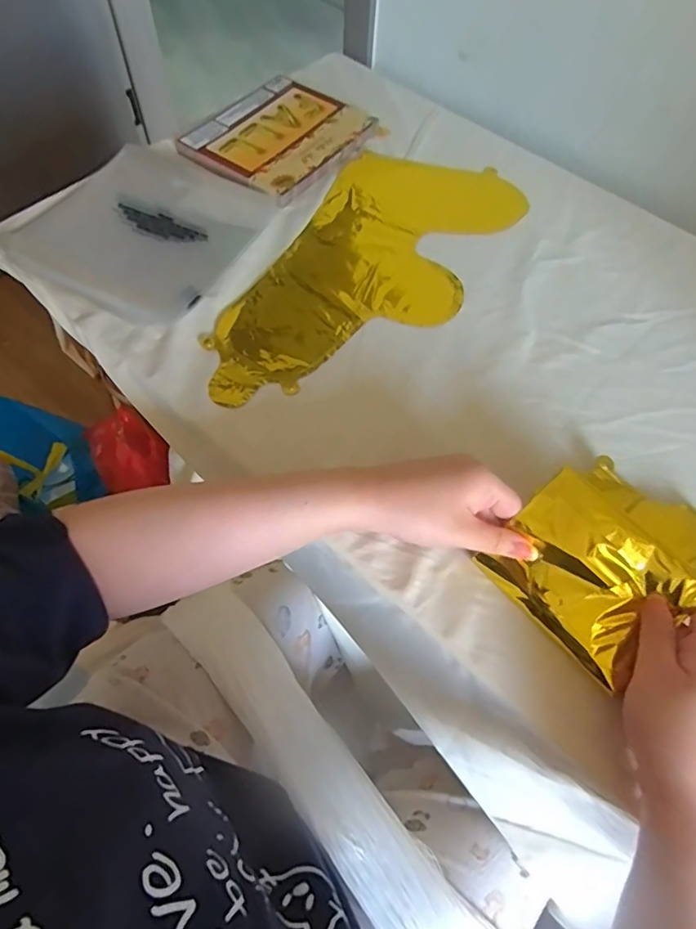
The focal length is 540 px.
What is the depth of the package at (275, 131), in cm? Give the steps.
Edges: (176, 147), (376, 120)
Real span: about 24.8 cm
Apparent span = sqrt((376 - 176)^2 + (147 - 120)^2) = 202 px
Distance = focal length * real span / apparent span = 540 * 24.8 / 202 = 66.3 cm
